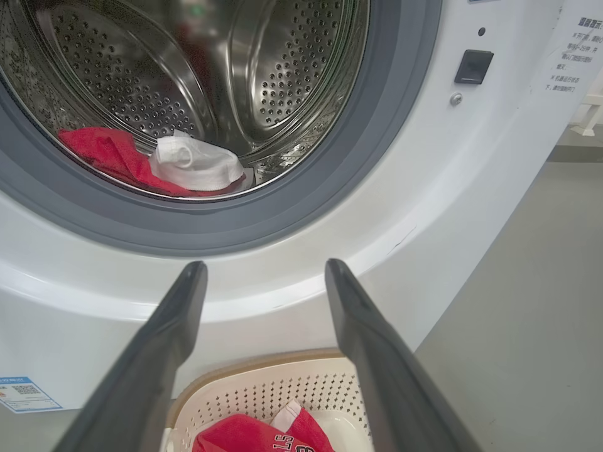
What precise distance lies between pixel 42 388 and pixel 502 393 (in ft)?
2.403

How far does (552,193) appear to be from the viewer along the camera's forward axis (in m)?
1.198

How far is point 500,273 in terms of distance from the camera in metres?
0.810

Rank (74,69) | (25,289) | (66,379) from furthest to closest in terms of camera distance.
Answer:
1. (74,69)
2. (66,379)
3. (25,289)

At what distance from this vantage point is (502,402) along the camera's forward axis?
54.2 centimetres

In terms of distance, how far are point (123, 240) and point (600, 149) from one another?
188.6 cm

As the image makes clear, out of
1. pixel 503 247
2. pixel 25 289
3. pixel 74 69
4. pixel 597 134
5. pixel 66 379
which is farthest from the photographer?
pixel 597 134

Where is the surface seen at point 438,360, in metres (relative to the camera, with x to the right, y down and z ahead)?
(0.259, 0.255, 0.590)

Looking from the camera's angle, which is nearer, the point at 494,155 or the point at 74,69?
the point at 494,155

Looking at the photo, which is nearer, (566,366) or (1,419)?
(1,419)

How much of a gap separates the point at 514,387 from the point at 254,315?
0.529 meters

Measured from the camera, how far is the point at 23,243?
23.5 cm

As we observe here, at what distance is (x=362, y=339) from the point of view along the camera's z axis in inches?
3.00

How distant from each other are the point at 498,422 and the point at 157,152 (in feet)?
2.142

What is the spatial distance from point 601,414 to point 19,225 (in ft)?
2.924

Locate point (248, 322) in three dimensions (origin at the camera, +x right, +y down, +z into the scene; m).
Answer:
(-0.060, 0.113, 0.344)

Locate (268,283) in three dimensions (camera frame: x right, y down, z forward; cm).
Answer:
(-3.6, 6.5, 33.4)

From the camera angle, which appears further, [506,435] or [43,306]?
[506,435]

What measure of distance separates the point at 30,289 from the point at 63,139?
0.147 metres

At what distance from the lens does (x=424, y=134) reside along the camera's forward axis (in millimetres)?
267

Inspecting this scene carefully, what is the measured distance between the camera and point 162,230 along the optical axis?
0.892 ft

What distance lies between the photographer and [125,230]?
0.257m

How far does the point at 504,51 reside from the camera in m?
0.237
